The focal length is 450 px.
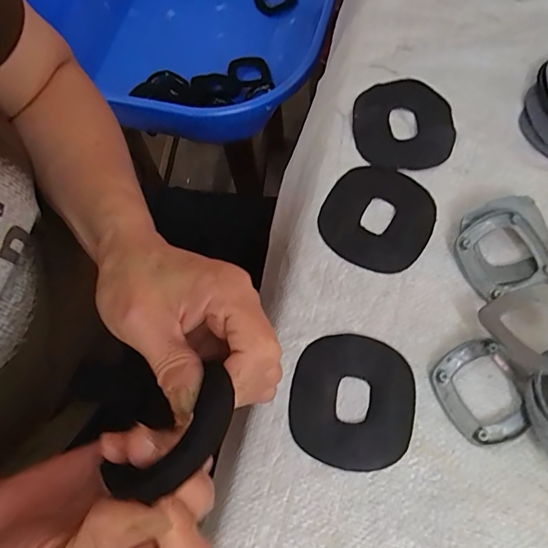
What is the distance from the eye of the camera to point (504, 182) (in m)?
0.342

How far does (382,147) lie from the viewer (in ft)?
1.154

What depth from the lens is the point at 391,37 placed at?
39.2 centimetres

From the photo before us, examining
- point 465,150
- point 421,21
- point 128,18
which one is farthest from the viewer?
point 128,18

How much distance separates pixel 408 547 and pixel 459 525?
0.108 feet

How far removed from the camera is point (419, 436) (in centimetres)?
27.6

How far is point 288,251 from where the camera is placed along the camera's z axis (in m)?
0.333

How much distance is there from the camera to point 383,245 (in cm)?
32.2

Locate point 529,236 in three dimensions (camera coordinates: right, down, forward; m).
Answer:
(0.176, -0.026, 0.315)

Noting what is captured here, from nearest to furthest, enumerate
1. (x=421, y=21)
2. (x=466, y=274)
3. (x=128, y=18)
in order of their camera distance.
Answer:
(x=466, y=274) → (x=421, y=21) → (x=128, y=18)

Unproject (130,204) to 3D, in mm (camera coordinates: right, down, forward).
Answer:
(-83, -40, 262)

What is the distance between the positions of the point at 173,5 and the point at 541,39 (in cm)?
59.9

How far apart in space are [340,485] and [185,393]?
13.0 centimetres

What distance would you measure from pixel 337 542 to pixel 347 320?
13.3cm

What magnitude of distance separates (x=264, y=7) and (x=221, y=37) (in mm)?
87

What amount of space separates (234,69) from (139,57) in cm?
21.4

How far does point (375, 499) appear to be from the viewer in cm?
26.3

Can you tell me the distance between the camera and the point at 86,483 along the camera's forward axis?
213 mm

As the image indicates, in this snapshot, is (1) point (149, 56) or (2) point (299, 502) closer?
(2) point (299, 502)

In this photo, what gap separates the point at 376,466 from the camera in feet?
0.882

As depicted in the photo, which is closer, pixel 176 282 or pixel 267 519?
pixel 176 282

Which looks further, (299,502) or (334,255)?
(334,255)

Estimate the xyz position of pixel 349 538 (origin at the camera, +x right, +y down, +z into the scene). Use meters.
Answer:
(0.043, 0.153, 0.255)
